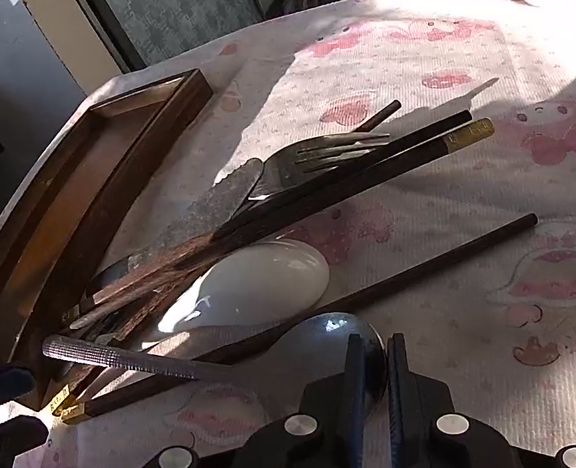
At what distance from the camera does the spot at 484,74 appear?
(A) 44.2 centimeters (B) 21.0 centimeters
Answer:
B
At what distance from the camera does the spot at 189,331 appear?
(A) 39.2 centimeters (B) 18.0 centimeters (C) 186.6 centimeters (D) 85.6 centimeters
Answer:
B
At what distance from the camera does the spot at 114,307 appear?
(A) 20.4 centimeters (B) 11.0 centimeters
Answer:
A
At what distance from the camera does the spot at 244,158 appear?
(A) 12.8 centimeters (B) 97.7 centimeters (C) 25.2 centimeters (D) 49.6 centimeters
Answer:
C
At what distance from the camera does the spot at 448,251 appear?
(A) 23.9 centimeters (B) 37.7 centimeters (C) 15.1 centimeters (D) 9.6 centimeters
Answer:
C
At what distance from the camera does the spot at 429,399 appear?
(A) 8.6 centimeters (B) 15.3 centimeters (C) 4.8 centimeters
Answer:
A
